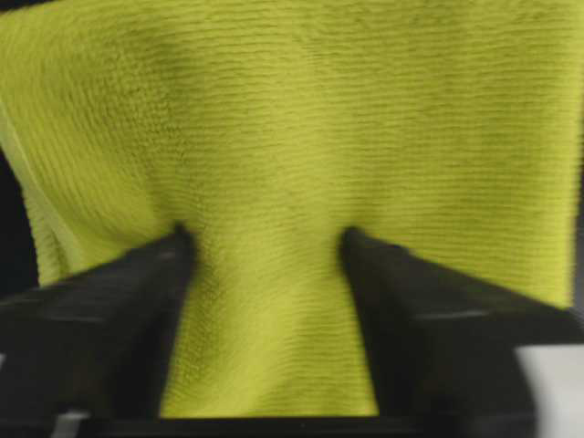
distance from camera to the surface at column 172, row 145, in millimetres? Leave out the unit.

138

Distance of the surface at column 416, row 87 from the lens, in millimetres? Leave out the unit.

147

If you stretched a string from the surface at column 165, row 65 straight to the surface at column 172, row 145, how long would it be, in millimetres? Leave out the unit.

19

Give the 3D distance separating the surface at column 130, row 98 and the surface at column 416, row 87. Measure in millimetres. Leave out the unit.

71

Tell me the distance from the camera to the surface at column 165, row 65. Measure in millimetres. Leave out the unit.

135

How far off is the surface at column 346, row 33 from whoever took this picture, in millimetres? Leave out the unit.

141

